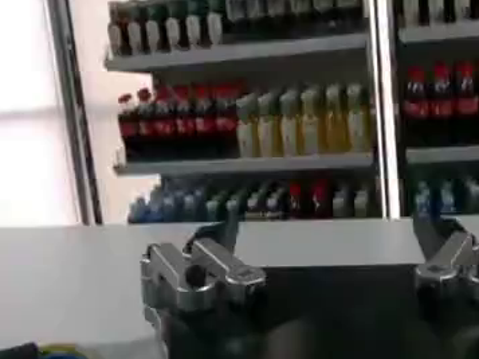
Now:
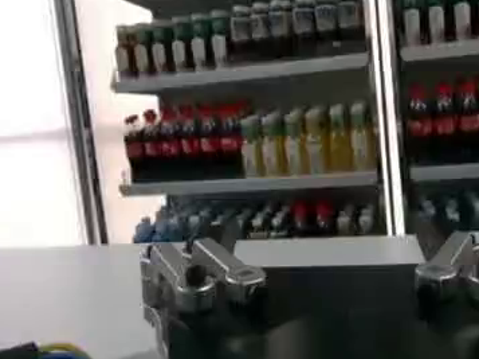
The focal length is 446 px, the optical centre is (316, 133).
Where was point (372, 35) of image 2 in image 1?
[370, 15]
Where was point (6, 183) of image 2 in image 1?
out of view
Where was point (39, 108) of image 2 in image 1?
[28, 88]
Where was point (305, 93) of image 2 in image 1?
[302, 73]
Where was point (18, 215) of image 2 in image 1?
[10, 194]
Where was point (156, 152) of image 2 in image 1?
[150, 132]
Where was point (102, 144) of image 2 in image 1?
[95, 123]
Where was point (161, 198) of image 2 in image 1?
[156, 177]
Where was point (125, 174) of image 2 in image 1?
[119, 153]
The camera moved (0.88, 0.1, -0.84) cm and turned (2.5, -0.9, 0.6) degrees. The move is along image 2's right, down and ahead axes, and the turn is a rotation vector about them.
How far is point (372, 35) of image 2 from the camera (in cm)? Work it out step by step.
In image 1: (370, 15)
Lens distortion: small
Corrected for the turn = (370, 15) rotated by (-2.5, 0.9, -0.6) degrees = (375, 35)
Shift in x = 375 − 372 = 3 px, too small to triangulate
Estimated depth ≈ 120.5 cm
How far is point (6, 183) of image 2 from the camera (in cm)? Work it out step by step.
In image 1: out of view, so can't triangulate
Estimated depth ≈ 247.8 cm
